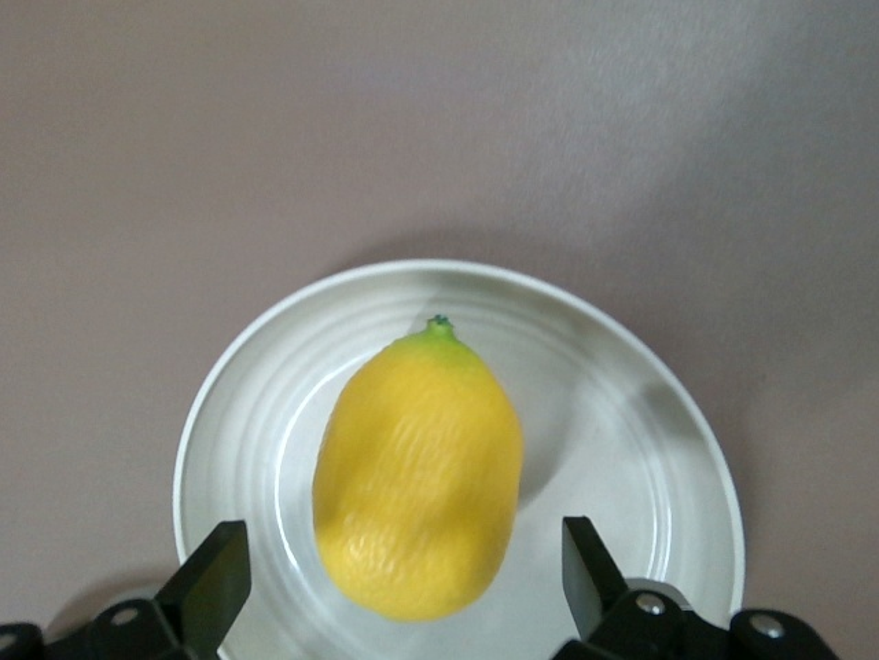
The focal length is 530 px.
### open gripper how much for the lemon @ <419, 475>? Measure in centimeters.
Looks like 5.9 cm.

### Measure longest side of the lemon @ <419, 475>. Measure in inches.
around 3.2 in

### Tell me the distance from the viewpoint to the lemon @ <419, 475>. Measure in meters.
That's 0.137 m.

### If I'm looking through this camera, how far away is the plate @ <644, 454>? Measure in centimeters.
Roughly 17.5 cm from the viewpoint.

